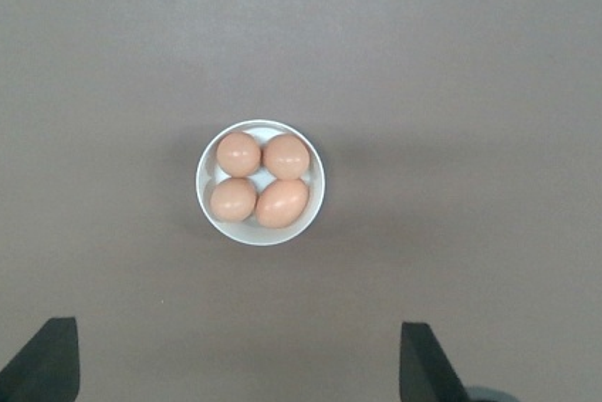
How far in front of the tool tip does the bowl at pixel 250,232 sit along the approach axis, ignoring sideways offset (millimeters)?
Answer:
351 mm
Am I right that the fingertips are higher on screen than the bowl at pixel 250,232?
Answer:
nope
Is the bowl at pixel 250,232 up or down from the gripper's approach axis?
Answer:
down
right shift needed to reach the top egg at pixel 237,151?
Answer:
nope
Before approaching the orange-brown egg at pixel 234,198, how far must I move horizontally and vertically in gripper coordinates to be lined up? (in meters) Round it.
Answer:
0.03 m to the left, then 0.04 m down
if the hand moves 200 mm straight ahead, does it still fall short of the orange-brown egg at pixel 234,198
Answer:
yep
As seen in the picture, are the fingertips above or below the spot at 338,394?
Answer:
above
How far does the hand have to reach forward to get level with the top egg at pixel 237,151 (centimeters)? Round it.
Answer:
34 cm
